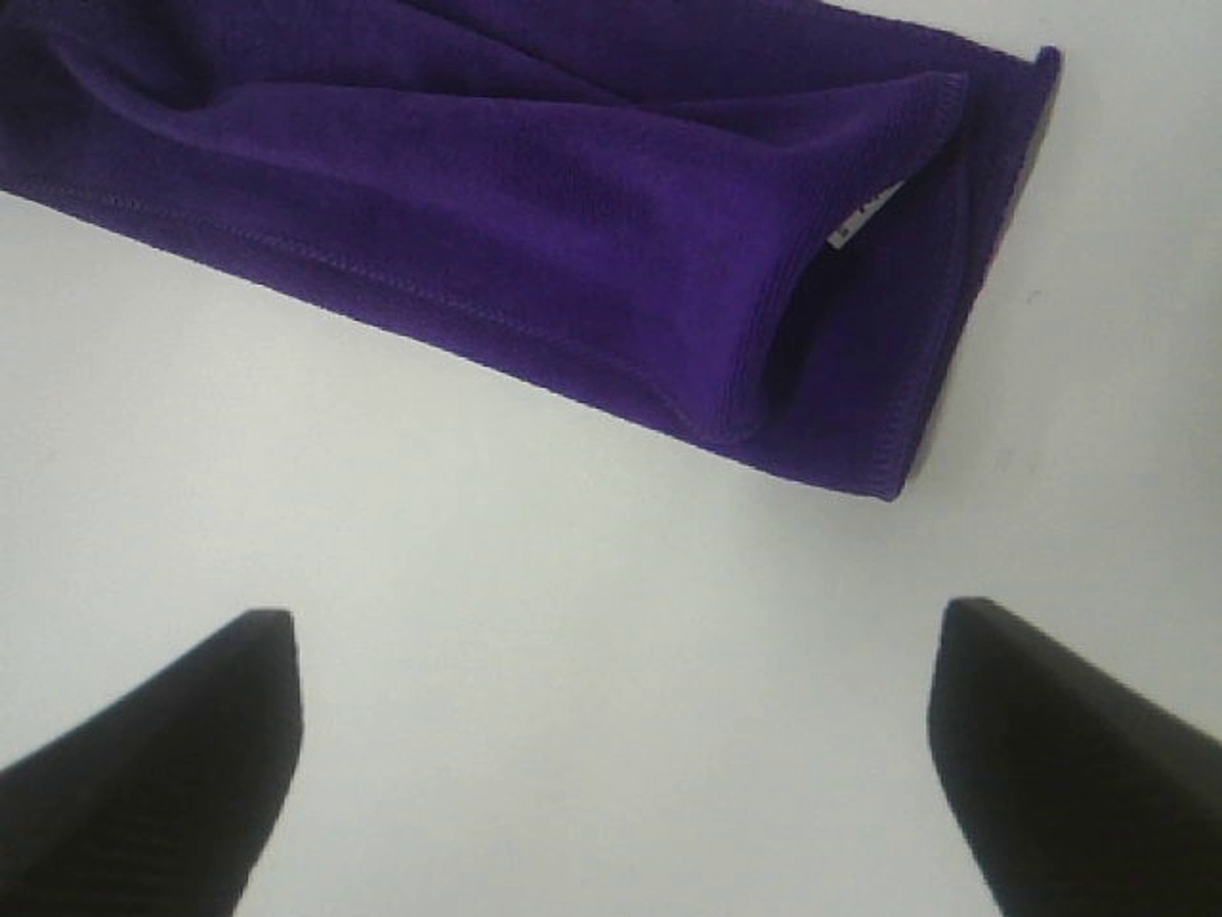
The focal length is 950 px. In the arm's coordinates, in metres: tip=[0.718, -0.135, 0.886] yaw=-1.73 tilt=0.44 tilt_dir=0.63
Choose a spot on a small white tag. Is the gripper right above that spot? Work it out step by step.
Small white tag: at (869, 213)
Spot straight below the gripper: (747, 535)
Offset right in the image ≈ 0.026 m
Offset up in the image ≈ 0.073 m
Image right, in the arm's axes = (cos(yaw), sin(yaw)) = (cos(-1.73), sin(-1.73)) = (-0.159, -0.987)
Image up, in the arm's axes = (-sin(yaw), cos(yaw)) = (0.987, -0.159)
Move = offset right * image right + offset up * image up = 0.026 * (-0.159, -0.987) + 0.073 * (0.987, -0.159) = (0.068, -0.037) m
Goal = tip + move = (0.718, -0.135) + (0.068, -0.037) = (0.786, -0.172) m
Distance to move = sqrt(0.068^2 + (-0.037)^2) = 0.077 m
Lined up (within 0.02 m)? 0.077 >= 0.02, so no
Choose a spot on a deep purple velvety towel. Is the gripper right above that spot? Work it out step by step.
Deep purple velvety towel: at (480, 213)
Spot straight below the gripper: (747, 535)
Offset right in the image ≈ -0.065 m
Offset up in the image ≈ 0.076 m
Image right, in the arm's axes = (cos(yaw), sin(yaw)) = (cos(-1.73), sin(-1.73)) = (-0.159, -0.987)
Image up, in the arm's axes = (-sin(yaw), cos(yaw)) = (0.987, -0.159)
Move = offset right * image right + offset up * image up = -0.065 * (-0.159, -0.987) + 0.076 * (0.987, -0.159) = (0.085, 0.052) m
Goal = tip + move = (0.718, -0.135) + (0.085, 0.052) = (0.803, -0.083) m
Distance to move = sqrt(0.085^2 + 0.052^2) = 0.100 m
Lined up (within 0.02 m)? 0.100 >= 0.02, so no
